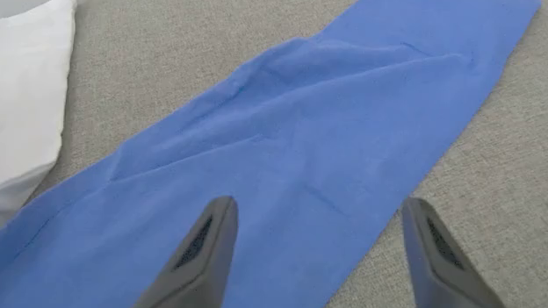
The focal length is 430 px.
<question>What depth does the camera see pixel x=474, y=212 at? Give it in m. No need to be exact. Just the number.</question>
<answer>0.17</answer>
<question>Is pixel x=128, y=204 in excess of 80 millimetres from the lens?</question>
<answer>yes</answer>
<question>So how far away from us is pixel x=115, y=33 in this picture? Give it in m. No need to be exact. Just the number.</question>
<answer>0.31</answer>
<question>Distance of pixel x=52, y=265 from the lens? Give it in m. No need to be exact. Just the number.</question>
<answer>0.18</answer>
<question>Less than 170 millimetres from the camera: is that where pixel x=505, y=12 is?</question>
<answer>no</answer>
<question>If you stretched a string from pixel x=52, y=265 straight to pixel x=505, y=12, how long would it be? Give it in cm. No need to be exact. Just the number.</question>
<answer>27</answer>
